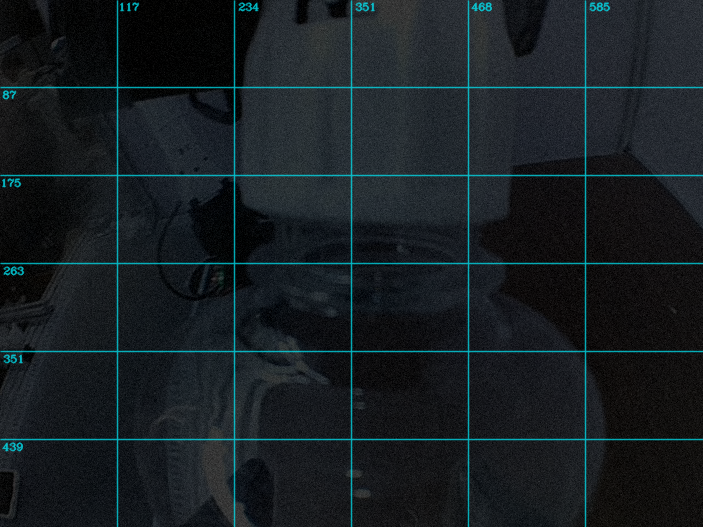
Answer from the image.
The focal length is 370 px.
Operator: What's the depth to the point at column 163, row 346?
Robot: 0.470 m.
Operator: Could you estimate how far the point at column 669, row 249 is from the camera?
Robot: 0.422 m.
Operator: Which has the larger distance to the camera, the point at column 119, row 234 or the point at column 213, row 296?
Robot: The point at column 119, row 234.
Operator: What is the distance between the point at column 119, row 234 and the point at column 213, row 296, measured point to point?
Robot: 0.374 m.
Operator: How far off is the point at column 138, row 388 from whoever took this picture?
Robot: 0.425 m.
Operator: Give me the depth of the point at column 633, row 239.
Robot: 0.449 m.
